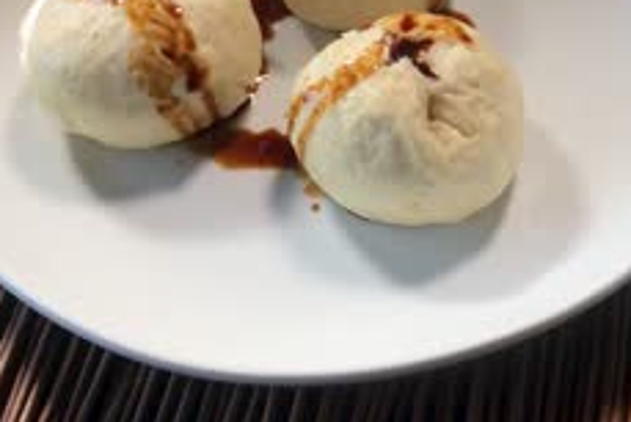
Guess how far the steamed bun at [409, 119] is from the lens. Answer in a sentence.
Along the camera's viewing axis, the steamed bun at [409, 119] is 55.0 cm out.
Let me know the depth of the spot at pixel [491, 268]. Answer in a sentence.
The spot at pixel [491, 268] sits 55.9 cm from the camera.
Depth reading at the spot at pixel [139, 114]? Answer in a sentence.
The photo places the spot at pixel [139, 114] at a depth of 56.5 cm.
